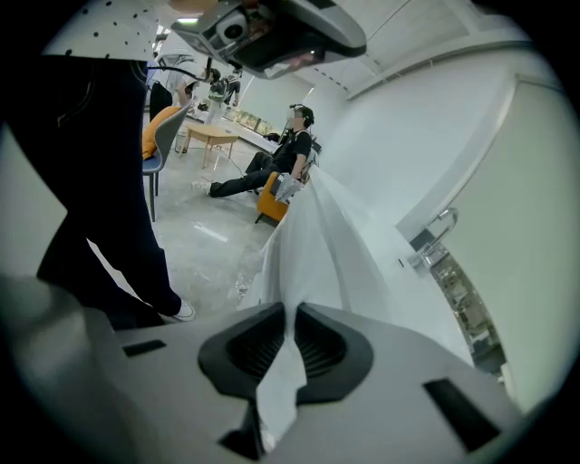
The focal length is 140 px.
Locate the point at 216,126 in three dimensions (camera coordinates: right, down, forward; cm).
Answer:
(-124.4, -178.1, 173.7)

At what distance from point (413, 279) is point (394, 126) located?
131.6 centimetres

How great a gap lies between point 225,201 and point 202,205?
0.247 metres

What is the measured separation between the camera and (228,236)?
1033mm

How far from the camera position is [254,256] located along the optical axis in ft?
3.379

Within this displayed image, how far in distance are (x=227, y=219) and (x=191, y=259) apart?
497 mm

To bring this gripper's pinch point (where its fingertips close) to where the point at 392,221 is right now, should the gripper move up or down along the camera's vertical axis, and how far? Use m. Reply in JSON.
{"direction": "up", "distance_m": 0.123}

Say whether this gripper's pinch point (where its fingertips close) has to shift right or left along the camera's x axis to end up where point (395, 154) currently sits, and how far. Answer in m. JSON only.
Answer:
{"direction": "right", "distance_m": 0.767}

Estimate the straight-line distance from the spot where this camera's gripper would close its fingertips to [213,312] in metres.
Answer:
0.757

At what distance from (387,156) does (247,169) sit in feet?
5.133

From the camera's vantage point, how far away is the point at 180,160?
1.395 meters

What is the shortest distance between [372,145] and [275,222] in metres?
1.285

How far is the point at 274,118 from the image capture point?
331.6cm

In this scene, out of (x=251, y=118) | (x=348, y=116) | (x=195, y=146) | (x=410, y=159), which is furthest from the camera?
(x=251, y=118)

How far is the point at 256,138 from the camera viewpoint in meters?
3.373

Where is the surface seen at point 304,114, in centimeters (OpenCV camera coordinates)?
(12.8, -123.3, 113.9)

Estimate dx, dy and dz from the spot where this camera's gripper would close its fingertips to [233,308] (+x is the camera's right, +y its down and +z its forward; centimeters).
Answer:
(-32.5, 37.1, 58.2)

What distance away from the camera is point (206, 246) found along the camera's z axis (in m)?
0.869

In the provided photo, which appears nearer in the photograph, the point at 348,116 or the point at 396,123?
the point at 396,123

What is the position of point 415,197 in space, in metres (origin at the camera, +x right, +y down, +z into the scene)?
(0.649, -0.195, 0.557)

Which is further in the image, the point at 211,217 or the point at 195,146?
the point at 195,146

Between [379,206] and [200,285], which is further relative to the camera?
[379,206]

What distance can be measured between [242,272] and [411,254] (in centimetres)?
95.8

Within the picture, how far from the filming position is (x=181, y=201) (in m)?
0.994

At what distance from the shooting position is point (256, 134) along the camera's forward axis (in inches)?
131.78

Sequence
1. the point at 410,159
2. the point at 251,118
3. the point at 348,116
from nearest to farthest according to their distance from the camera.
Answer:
the point at 410,159, the point at 348,116, the point at 251,118

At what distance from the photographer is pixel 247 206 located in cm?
144.2
